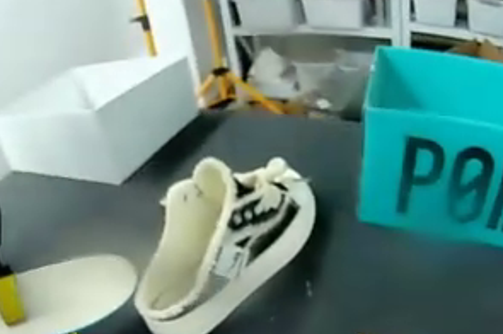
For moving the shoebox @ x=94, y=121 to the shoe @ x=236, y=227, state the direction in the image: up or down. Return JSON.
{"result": "down"}
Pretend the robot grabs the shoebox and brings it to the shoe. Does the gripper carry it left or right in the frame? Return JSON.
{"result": "right"}
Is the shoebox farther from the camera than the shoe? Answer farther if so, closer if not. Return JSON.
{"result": "farther"}
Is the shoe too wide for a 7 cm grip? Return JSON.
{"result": true}
